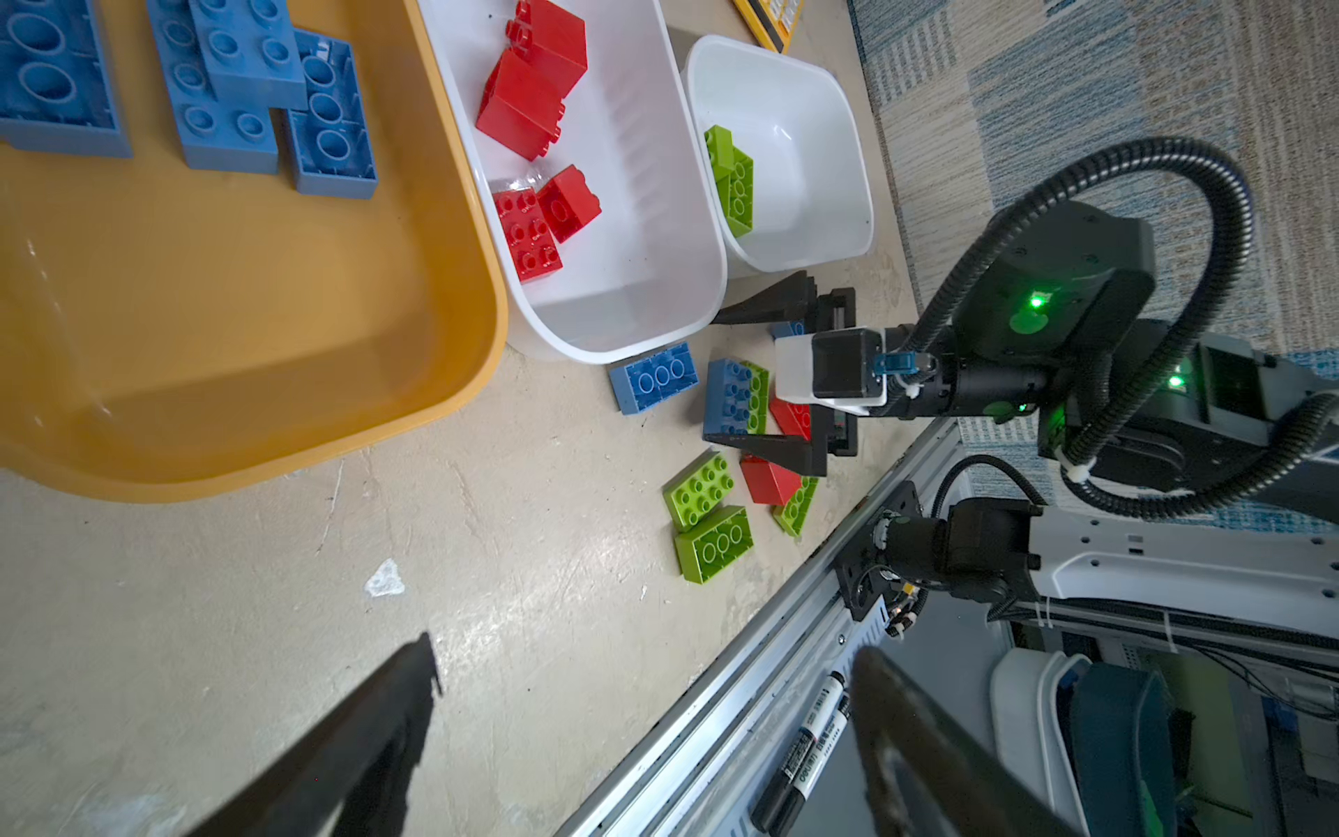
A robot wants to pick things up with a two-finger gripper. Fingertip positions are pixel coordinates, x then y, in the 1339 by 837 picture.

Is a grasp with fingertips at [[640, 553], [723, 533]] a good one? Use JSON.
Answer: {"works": false, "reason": "finger_hits_object"}

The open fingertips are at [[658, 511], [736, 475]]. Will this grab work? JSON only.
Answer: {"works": true}

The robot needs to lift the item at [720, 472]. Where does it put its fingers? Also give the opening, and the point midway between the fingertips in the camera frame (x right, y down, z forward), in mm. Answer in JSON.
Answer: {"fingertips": [[663, 536], [737, 492]], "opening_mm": 87, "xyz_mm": [47, 80, 369]}

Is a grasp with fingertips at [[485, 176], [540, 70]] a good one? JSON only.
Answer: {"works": false, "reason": "blocked"}

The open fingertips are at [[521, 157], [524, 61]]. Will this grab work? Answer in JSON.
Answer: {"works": false, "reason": "blocked"}

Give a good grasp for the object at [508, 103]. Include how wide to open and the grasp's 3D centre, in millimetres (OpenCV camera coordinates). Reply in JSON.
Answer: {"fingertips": [[455, 80], [568, 148]], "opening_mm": 74, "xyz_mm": [-79, -169, 293]}

